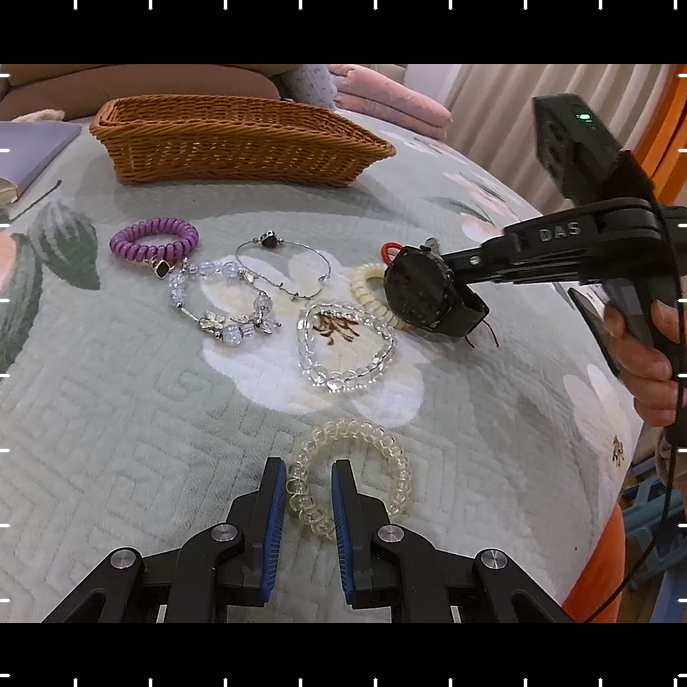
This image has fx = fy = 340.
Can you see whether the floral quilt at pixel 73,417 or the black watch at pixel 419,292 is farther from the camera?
That would be the black watch.

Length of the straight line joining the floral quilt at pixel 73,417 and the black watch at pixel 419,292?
Approximately 189 mm.

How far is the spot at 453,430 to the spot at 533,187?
That's roughly 2020 mm.

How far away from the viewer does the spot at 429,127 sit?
Depth: 1361 mm.

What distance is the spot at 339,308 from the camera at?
The camera is 195 mm from the spot at 339,308.

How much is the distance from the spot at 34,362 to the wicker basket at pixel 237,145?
approx 225 mm

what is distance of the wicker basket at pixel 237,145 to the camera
The wicker basket at pixel 237,145 sits about 237 mm away.

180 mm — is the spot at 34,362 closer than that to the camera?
yes

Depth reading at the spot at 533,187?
The depth is 1583 mm.

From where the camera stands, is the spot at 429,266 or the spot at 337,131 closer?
The spot at 429,266 is nearer the lens.

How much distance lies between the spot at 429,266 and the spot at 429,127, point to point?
I get 1601 mm.

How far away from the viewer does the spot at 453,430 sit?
166 mm, roughly.

